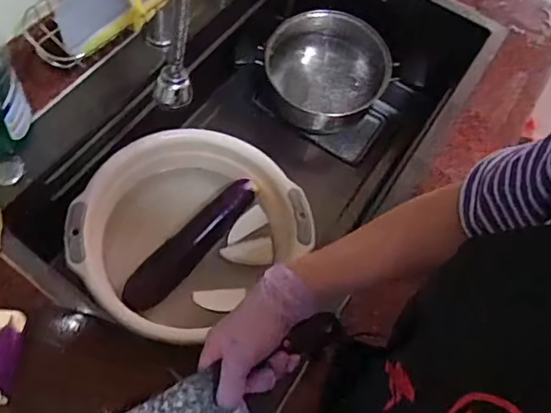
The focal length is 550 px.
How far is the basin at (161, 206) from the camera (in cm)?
78.4
